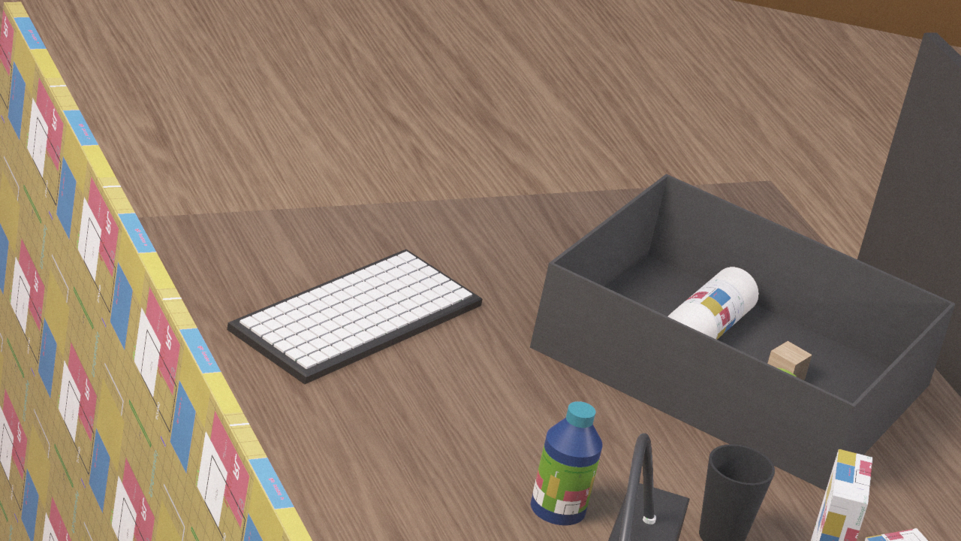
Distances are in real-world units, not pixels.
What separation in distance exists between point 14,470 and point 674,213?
2.876 feet

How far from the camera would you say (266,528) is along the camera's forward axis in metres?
2.471

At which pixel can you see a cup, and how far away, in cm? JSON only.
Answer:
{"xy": [733, 491], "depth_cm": 297.0}

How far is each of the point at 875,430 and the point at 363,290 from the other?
0.627 metres

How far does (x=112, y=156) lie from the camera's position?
197.45 inches

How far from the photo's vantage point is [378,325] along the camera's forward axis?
3247 mm

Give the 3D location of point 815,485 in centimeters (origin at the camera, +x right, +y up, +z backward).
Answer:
(38.2, -24.4, -315.8)

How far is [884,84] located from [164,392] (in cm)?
336.4

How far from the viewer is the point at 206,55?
5.404 m

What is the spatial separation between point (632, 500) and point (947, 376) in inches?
47.48

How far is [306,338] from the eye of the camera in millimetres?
3196

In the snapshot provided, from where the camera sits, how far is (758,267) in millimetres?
3444

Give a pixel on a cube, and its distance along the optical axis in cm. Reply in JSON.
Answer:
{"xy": [790, 359], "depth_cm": 330.4}

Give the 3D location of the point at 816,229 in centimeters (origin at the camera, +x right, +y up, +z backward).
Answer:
(63.7, 7.8, -525.4)

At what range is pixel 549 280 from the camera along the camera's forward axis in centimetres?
324.4

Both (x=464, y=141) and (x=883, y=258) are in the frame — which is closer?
(x=883, y=258)

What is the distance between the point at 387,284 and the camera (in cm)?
332.9

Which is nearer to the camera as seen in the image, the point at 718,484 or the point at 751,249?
the point at 718,484
